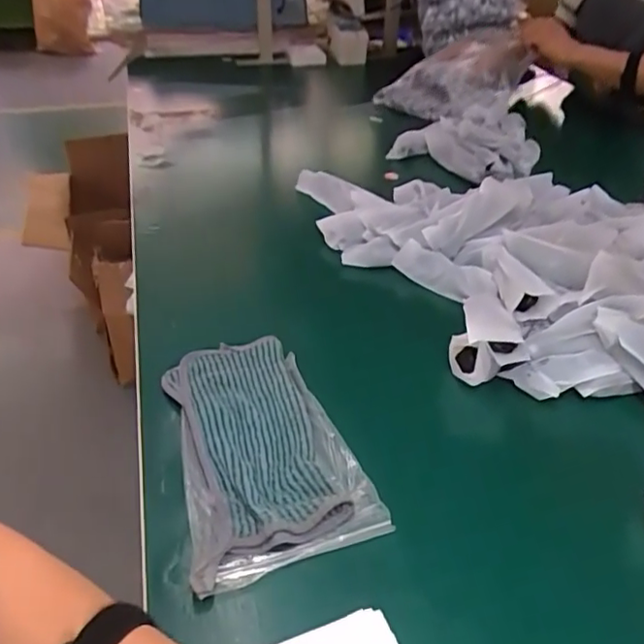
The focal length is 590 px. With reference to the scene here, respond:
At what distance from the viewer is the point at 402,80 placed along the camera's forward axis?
1169 mm

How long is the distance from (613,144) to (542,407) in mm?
827

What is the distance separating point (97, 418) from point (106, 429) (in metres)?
0.05

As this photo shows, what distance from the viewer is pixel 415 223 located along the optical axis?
2.440 feet

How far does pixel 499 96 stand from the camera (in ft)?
3.75

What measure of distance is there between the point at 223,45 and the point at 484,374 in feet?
3.87

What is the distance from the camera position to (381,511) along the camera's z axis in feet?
1.48

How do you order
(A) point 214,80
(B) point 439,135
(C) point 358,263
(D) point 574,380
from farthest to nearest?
(A) point 214,80
(B) point 439,135
(C) point 358,263
(D) point 574,380

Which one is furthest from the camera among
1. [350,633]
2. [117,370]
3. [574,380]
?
[117,370]

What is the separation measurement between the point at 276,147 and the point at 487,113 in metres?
0.51

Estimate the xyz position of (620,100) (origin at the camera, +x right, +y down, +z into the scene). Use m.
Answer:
(0.546, -0.406, 1.073)

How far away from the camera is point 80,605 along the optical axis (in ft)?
1.03

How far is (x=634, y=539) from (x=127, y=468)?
2228 millimetres

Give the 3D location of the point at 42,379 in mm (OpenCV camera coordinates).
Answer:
(-1145, 236, 2397)

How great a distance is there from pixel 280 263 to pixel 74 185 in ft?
4.51

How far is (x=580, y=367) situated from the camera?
1.831ft

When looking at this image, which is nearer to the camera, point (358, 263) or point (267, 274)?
point (358, 263)

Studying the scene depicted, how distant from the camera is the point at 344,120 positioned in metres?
1.25

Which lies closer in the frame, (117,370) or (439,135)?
(439,135)

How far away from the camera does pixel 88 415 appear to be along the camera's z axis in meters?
2.30

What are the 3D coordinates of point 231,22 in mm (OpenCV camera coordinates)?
(-232, -764, 1496)

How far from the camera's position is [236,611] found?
398mm

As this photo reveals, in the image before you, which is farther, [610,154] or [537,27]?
[610,154]
